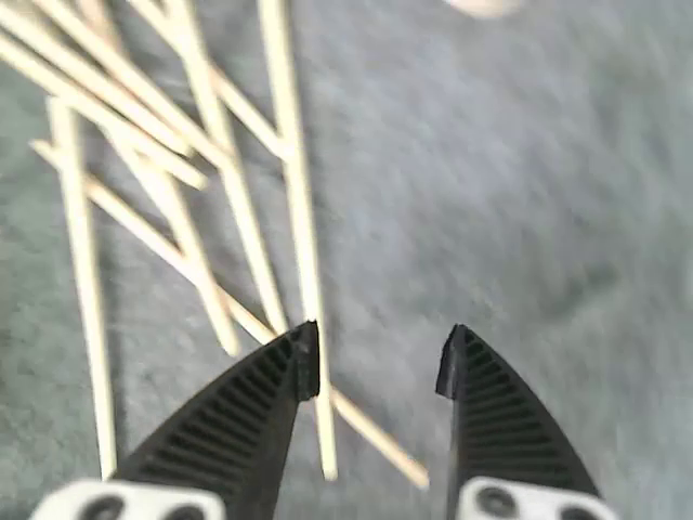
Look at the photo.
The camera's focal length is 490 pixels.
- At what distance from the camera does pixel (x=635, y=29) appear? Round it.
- 18 cm
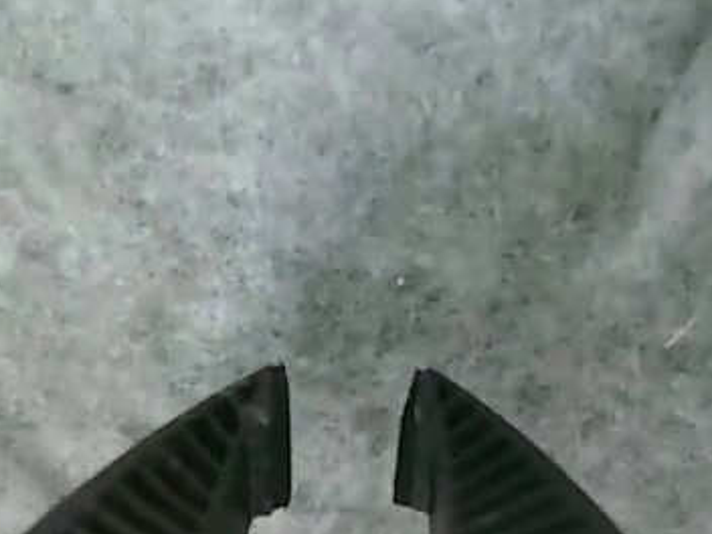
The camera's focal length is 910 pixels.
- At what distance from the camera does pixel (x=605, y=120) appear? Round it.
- 13 cm
